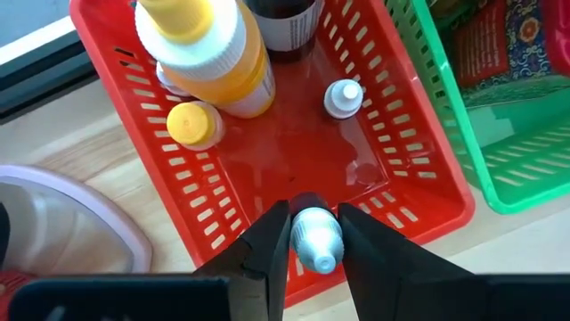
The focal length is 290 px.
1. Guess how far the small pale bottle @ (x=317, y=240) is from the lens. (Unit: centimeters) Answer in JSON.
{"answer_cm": 8.2}
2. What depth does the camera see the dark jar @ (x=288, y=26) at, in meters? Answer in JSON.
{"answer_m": 0.118}
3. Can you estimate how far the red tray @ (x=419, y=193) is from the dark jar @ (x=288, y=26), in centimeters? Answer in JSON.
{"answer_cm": 9.8}
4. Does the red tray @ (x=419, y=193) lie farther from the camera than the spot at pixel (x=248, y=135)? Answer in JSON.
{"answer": false}
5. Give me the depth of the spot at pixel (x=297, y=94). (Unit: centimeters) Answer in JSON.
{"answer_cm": 16.9}
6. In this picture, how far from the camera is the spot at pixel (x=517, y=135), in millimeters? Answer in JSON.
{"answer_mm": 166}
